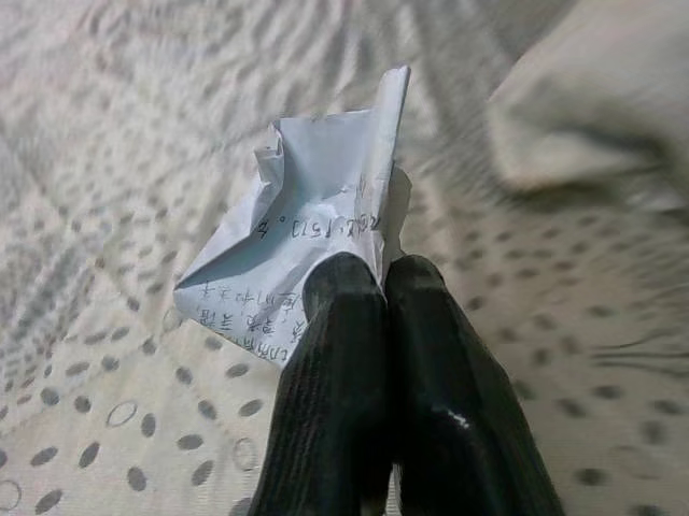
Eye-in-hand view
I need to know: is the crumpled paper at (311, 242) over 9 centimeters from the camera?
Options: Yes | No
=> Yes
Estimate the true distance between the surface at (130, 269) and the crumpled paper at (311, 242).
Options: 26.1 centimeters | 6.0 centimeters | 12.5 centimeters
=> 12.5 centimeters
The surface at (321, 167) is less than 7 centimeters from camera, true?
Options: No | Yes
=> No
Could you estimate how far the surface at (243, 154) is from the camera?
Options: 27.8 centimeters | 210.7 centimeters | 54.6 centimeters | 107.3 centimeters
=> 27.8 centimeters
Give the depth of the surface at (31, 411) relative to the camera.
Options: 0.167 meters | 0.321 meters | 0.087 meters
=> 0.167 meters
